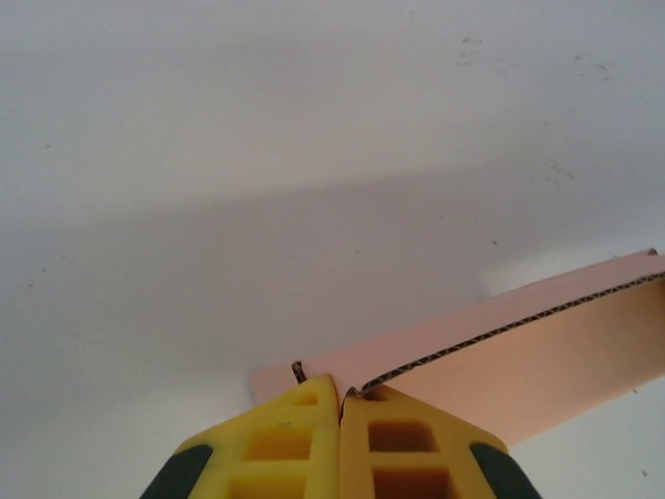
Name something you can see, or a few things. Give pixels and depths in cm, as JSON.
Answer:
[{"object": "box", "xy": [541, 344], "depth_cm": 13.5}]

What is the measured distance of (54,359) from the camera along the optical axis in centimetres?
18.2

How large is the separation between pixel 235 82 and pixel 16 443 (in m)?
0.226

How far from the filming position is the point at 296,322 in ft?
0.713

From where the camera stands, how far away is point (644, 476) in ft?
0.764

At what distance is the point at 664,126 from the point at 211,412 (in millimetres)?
458

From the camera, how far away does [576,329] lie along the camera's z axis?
0.136 metres

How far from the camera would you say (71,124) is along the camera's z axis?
0.745 ft

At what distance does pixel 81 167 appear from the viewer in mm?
219

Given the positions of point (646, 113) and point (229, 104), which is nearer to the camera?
point (229, 104)

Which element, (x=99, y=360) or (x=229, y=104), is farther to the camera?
(x=229, y=104)

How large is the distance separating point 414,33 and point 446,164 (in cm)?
12.8

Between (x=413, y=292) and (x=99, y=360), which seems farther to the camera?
(x=413, y=292)

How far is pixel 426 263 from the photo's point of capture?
0.253 m

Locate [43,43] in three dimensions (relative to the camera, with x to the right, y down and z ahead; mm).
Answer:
(-170, -123, 240)

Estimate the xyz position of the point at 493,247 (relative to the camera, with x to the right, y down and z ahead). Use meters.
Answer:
(0.110, -0.001, 0.272)

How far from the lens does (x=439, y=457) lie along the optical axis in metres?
0.060

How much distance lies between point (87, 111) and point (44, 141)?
29 millimetres
